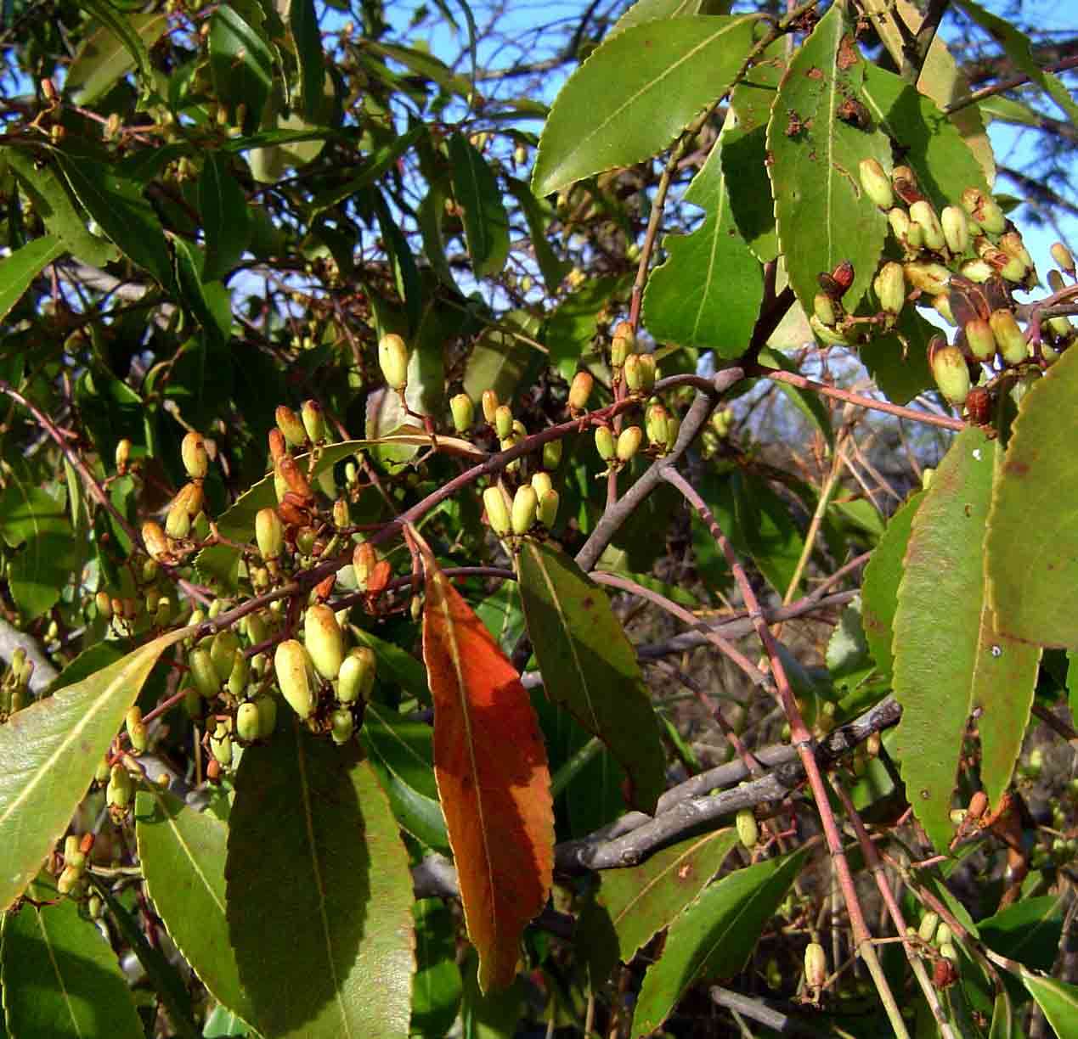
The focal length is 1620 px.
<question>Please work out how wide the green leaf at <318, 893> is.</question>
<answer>30 millimetres.</answer>
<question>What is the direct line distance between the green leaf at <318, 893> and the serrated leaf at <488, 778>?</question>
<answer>40 millimetres.</answer>
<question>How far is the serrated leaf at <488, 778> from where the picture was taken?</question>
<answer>245 millimetres.</answer>
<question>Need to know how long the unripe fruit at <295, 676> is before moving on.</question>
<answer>12 millimetres.</answer>
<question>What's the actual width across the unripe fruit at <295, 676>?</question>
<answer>5 millimetres.</answer>
